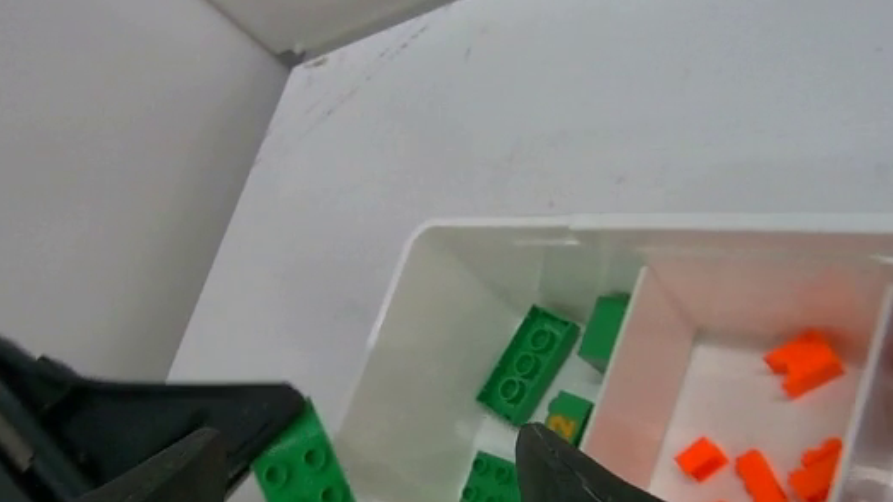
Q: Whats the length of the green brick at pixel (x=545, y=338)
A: approx. 62 millimetres
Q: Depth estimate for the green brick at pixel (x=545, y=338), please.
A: approx. 367 millimetres
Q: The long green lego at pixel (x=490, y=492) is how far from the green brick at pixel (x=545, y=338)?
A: approx. 88 millimetres
